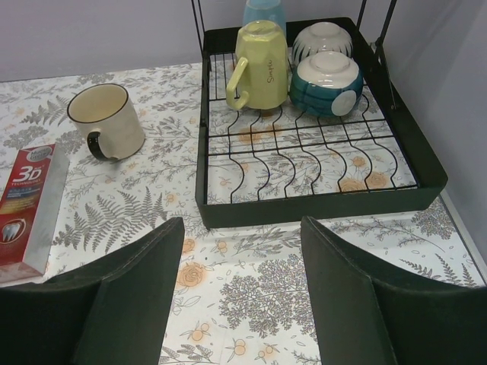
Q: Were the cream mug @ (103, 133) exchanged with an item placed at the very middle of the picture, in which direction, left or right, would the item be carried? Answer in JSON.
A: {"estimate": "left"}
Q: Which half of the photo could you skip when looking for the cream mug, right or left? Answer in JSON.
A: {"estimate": "right"}
